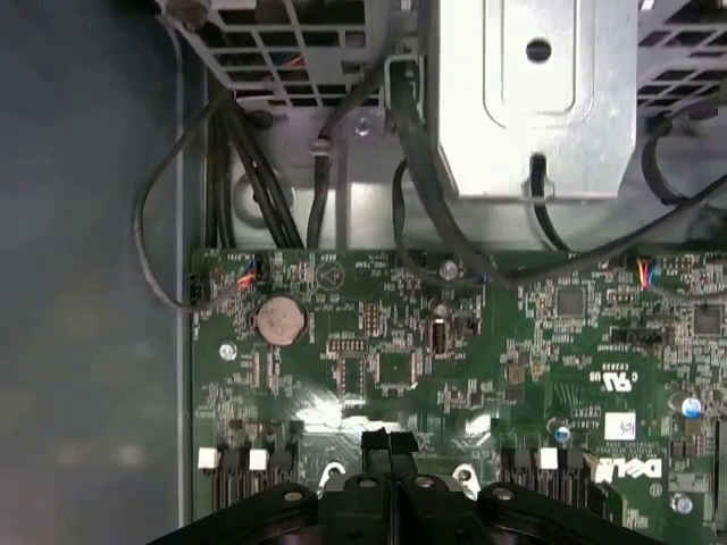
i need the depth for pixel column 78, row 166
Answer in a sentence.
I'd estimate 4.9 inches.
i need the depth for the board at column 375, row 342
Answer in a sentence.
I'd estimate 7.7 inches.
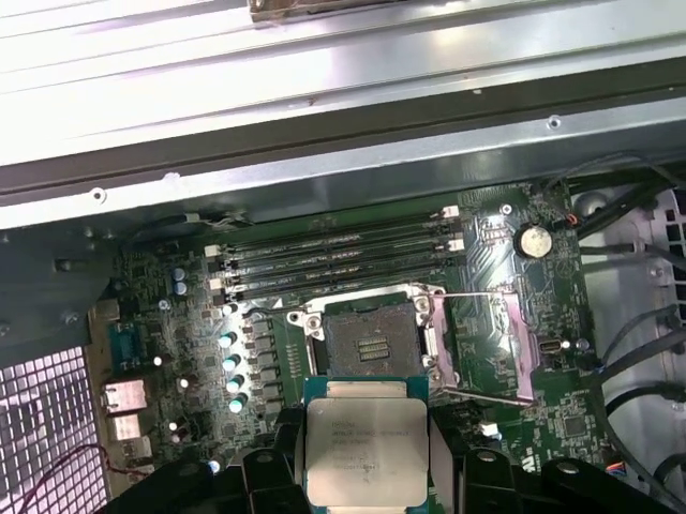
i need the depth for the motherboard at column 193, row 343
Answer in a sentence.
I'd estimate 10.8 inches.
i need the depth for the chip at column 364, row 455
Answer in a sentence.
I'd estimate 5.7 inches.
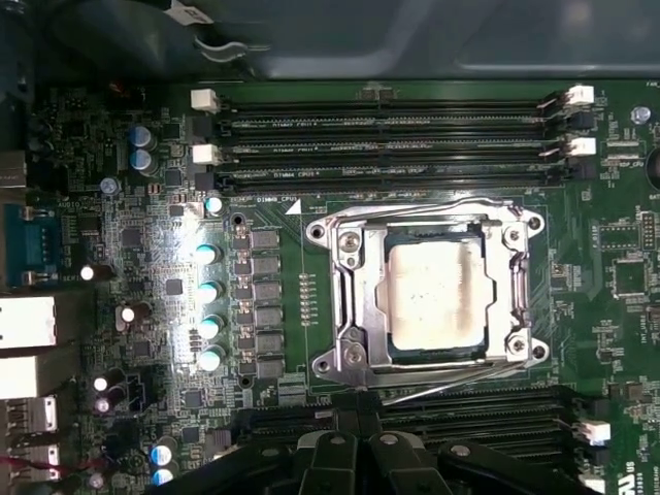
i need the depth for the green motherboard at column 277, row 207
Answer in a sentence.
I'd estimate 6.7 inches.
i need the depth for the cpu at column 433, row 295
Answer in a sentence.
I'd estimate 6.6 inches.
